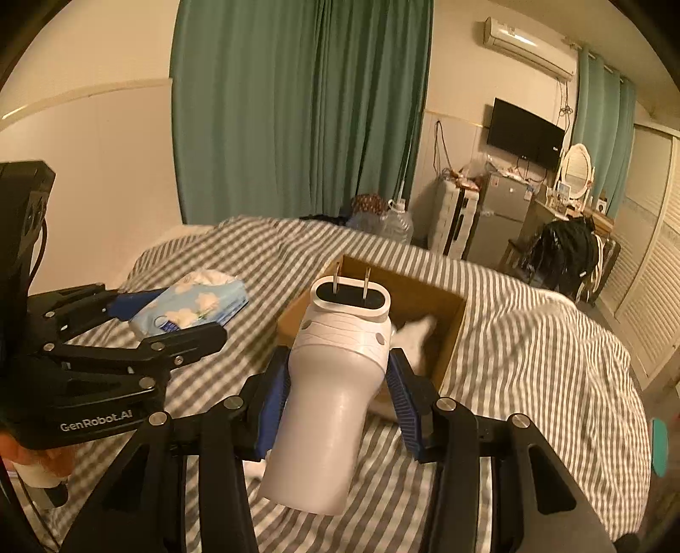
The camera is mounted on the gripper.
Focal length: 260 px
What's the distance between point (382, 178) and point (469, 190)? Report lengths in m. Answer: Roughly 0.870 metres.
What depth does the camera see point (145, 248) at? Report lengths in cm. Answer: Roughly 66.1 centimetres.
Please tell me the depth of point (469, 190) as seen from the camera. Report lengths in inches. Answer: Roughly 61.5 inches.
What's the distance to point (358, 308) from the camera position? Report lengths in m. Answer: Roughly 0.110 metres.
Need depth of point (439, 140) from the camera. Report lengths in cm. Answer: Roughly 177.9 centimetres.
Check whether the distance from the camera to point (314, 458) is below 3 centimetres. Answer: Nope.
